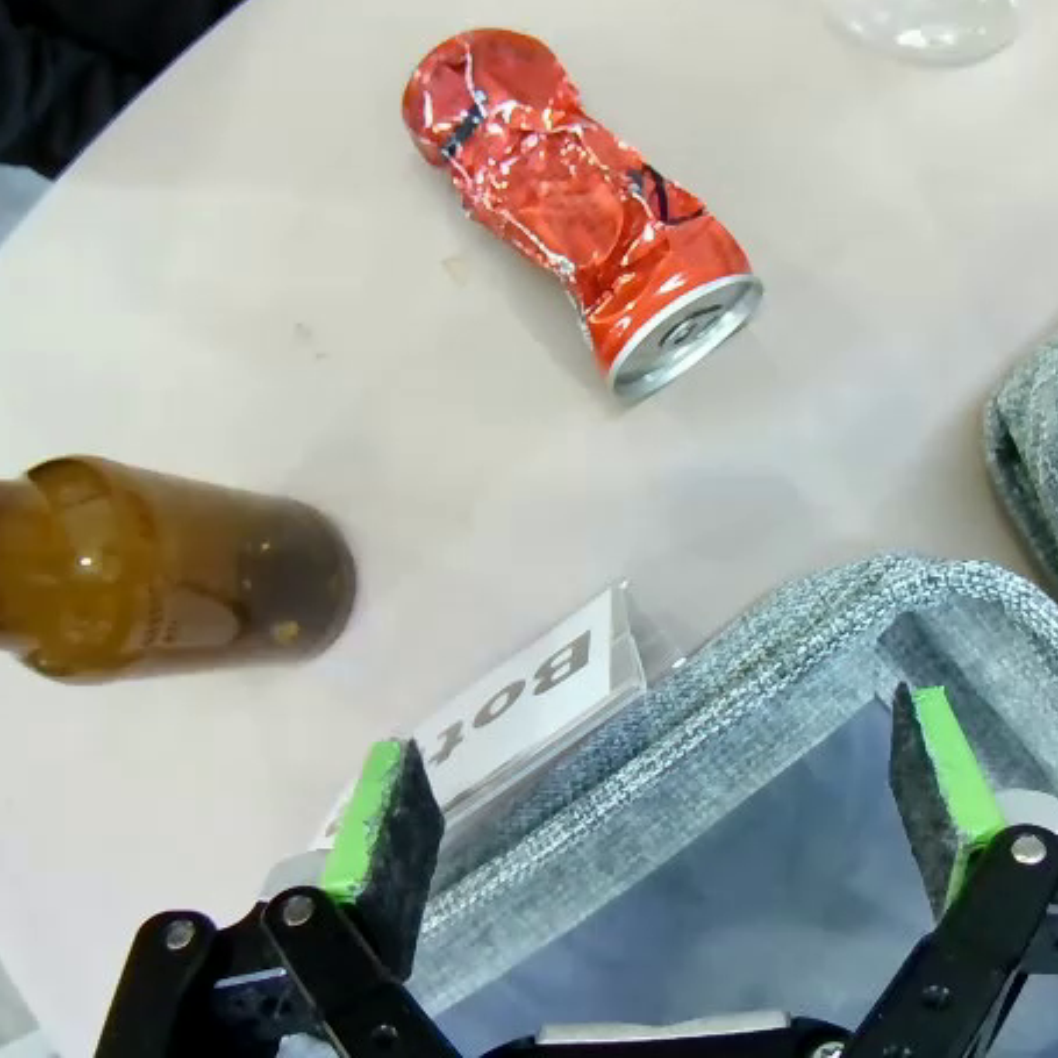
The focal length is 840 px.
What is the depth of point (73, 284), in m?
0.298
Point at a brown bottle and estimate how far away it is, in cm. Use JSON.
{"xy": [94, 568], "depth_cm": 15.2}
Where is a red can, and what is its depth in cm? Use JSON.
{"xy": [661, 284], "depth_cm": 20.9}
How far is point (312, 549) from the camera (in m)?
0.239
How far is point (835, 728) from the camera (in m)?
0.232
